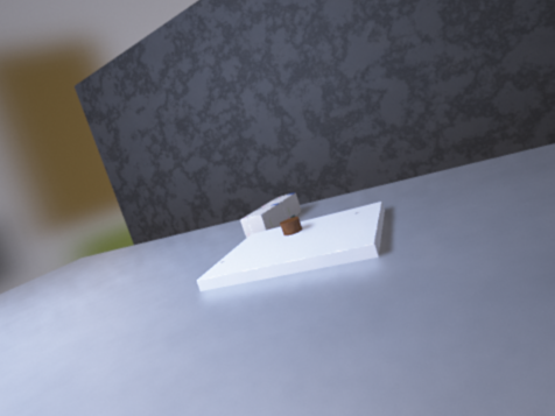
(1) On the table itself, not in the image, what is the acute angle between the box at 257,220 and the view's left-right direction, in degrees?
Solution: 65
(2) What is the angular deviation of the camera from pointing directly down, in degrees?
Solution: 82
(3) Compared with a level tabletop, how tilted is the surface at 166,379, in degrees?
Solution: 0
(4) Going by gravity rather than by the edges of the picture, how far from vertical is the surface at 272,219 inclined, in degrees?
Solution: 0
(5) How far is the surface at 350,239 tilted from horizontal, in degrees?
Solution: 0
